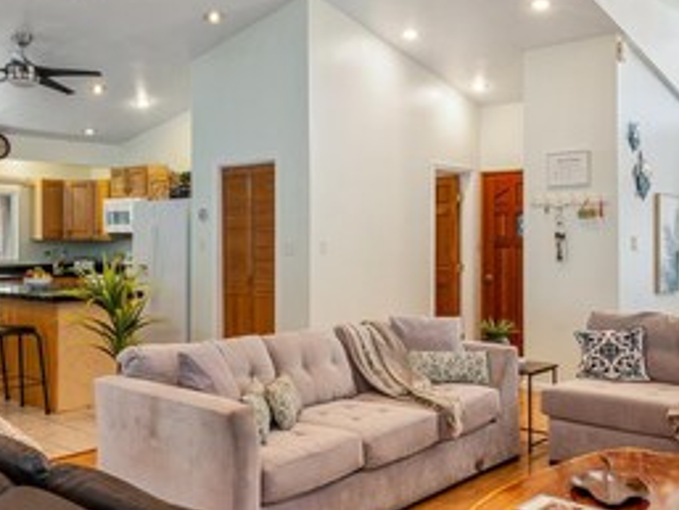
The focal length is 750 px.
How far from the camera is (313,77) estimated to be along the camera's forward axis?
227 inches

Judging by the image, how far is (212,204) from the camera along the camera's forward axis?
21.8ft

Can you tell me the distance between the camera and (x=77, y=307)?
5.57 m

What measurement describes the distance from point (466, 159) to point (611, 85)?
6.29 ft

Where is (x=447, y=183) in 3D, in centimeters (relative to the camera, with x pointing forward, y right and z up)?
(791, 108, 74)

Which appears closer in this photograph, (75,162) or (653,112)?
(653,112)

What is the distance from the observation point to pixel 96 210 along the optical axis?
29.6 feet

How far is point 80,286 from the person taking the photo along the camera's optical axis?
5759 mm

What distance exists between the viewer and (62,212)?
349 inches

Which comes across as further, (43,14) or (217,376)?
(43,14)

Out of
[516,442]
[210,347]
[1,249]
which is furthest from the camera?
[1,249]

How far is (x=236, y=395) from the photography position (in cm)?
339

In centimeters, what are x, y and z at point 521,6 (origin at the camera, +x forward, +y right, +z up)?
(575, 133, 186)

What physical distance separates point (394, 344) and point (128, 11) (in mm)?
3291

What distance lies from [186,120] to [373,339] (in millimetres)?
5158

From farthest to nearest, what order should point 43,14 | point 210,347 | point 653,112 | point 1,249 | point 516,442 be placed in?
point 1,249 → point 653,112 → point 43,14 → point 516,442 → point 210,347

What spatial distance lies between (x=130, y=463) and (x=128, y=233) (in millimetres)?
6030

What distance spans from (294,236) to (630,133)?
2815mm

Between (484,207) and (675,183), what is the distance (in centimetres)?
181

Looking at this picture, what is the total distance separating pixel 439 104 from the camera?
735 centimetres

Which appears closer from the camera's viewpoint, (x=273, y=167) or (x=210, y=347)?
(x=210, y=347)

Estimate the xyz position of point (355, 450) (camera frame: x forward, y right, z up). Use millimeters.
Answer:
(3326, 54, -857)

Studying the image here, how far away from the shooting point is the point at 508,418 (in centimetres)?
445
